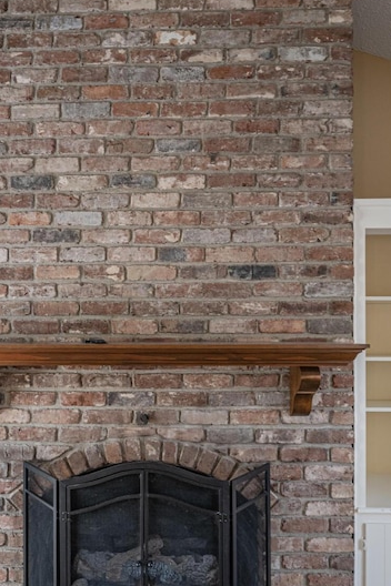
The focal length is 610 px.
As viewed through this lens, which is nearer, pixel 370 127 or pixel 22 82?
pixel 22 82

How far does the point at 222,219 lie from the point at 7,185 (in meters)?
0.93

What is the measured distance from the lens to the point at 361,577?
2678 millimetres

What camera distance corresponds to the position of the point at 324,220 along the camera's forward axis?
2.65 meters

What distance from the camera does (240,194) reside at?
8.63 feet

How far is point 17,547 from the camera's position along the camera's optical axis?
8.13ft

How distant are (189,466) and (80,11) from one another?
198cm

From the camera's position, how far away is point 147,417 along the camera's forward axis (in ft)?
8.30

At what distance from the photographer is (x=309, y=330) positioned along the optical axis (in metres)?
2.61

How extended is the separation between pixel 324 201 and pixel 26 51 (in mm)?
1422

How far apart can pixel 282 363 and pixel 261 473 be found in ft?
1.56

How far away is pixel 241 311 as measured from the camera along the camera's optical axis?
259 centimetres

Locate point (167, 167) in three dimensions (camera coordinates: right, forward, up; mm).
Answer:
(-125, 2623, 529)

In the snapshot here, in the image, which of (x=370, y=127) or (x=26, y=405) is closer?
(x=26, y=405)

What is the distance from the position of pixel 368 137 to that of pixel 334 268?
1017mm

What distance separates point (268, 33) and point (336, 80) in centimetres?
35

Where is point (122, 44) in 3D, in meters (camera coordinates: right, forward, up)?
(-0.31, 2.65, 1.05)

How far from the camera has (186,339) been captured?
2.56 metres

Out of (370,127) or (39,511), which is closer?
(39,511)

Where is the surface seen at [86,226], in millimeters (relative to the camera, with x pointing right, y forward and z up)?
(-468, 2588, 278)

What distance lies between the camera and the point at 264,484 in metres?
2.51
